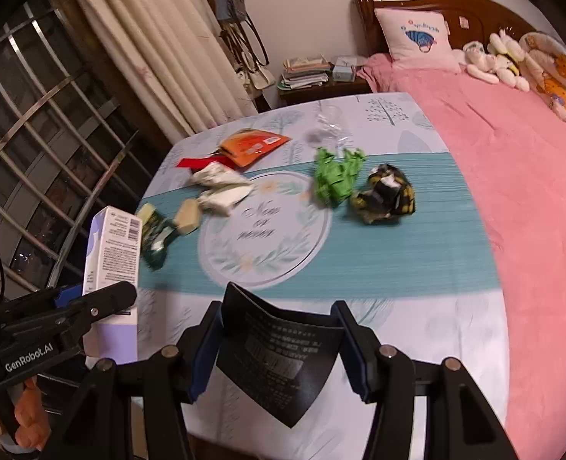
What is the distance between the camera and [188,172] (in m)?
0.477

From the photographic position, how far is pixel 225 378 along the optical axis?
0.697 ft

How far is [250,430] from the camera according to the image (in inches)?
6.70

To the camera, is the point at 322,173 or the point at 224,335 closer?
the point at 224,335

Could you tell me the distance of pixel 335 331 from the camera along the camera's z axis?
0.082 m

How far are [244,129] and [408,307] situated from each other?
480mm

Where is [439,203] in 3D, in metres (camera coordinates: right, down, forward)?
(0.199, -0.037, 0.248)

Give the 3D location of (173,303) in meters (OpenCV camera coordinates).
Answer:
(-0.155, 0.102, 0.293)

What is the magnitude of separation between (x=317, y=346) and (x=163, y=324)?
0.278 m

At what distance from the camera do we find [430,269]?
21.0 centimetres

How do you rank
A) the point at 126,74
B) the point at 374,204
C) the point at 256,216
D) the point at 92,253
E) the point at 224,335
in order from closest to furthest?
the point at 224,335
the point at 92,253
the point at 374,204
the point at 256,216
the point at 126,74

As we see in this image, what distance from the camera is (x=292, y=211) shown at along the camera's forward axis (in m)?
0.315

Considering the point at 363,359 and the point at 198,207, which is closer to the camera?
the point at 363,359

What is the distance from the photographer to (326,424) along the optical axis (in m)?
0.157

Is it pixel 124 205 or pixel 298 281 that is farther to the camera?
pixel 124 205

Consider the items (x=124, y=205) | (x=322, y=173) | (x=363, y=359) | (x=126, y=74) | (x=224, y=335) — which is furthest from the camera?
(x=124, y=205)

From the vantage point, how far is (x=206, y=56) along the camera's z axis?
0.656m

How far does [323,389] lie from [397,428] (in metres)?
0.174

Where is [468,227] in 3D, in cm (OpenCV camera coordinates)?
(22.3, -0.7, 21.7)

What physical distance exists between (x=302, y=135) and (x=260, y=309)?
0.392 metres

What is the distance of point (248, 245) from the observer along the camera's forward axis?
307 millimetres

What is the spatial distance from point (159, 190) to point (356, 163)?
0.429m

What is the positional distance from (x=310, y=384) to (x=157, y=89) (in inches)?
32.37
